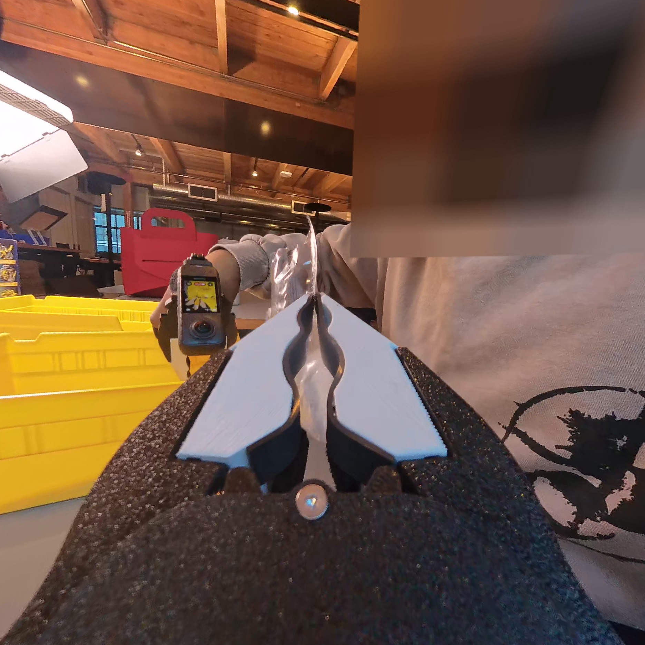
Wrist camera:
Q1. how far away is the worktop near (17,554) from the red carry box near (161,252)
Give it in cm.
A1. It comes to 103 cm.

Q2. how far away is pixel (94,615) from pixel (93,16)
Give it in cm.
A2. It comes to 459 cm.

Q3. how far away is pixel (500,274) from pixel (108,233)
Give it in cm.
A3. It comes to 419 cm.

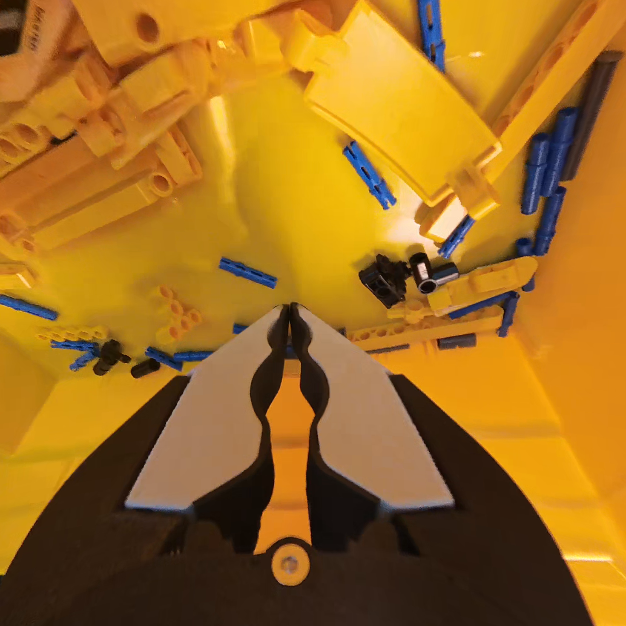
Q4. how far away is the short blue pin near (248,272) from pixel (477,513)
Give it in cm.
A4. It comes to 11 cm.

Q5. how far away is pixel (469,252) from pixel (193,435)
Give it in cm.
A5. It comes to 12 cm.

Q6. how far away is pixel (465,204) from pixel (217,9)
Give it in cm.
A6. It comes to 8 cm.

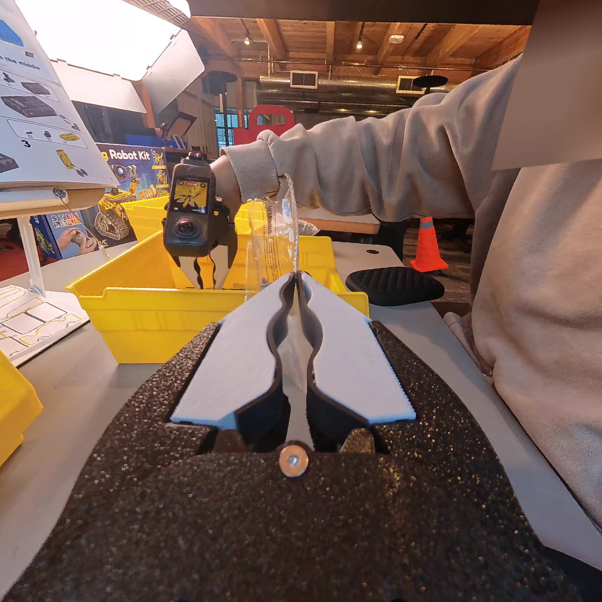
Q7. how far away is the grey worktop near (81,391) from the stand near (34,257)
Give it in cm.
A7. It comes to 22 cm.

Q8. how far away is the yellow bin near (156,312) from the colourful toy box near (130,182)
Give it in cm.
A8. It comes to 56 cm.

Q9. how far away is pixel (414,266) from pixel (404,388)
Give it in cm.
A9. It comes to 272 cm.

